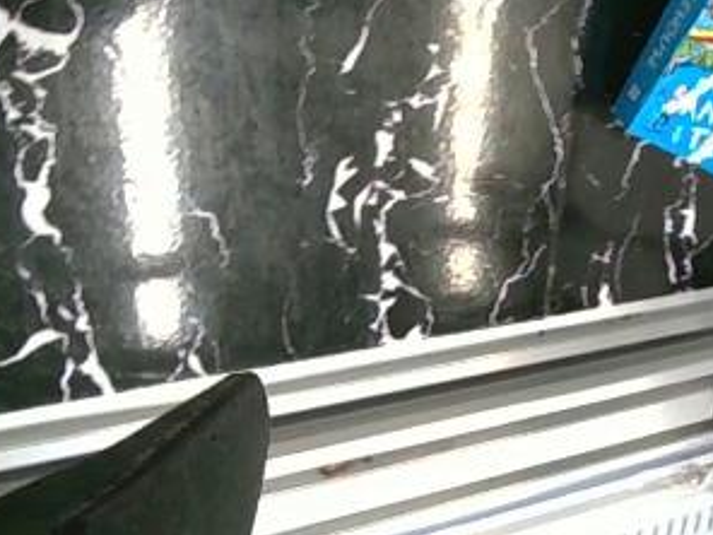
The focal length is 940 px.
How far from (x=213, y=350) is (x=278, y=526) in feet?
0.307

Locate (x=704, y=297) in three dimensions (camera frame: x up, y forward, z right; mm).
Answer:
(-16, 468, 180)

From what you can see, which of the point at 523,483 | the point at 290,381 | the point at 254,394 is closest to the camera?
the point at 254,394

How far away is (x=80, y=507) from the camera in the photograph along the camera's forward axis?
0.095 m

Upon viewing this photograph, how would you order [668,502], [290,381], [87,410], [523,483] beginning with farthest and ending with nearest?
[668,502] > [523,483] > [290,381] > [87,410]

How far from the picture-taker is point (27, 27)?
0.310 m

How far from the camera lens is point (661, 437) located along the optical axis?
496mm

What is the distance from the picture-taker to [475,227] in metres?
0.399

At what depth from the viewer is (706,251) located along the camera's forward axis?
0.456 metres

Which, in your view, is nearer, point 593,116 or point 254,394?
point 254,394

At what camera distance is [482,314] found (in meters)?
0.418

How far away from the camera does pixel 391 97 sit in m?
0.363

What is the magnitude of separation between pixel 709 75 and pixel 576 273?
114 mm

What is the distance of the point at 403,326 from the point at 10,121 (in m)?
0.170

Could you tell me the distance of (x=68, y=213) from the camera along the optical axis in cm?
33.7

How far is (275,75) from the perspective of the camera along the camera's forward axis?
34.4cm

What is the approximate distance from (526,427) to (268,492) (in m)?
0.129

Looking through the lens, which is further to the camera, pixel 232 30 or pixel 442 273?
pixel 442 273

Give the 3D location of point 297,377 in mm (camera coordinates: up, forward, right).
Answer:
(-45, 395, -23)

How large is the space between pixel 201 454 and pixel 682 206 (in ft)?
1.211

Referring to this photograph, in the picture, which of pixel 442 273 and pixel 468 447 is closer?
pixel 442 273

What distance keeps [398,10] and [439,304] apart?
127 mm

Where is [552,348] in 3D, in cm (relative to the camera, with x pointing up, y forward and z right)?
(-3.9, 44.1, 9.4)
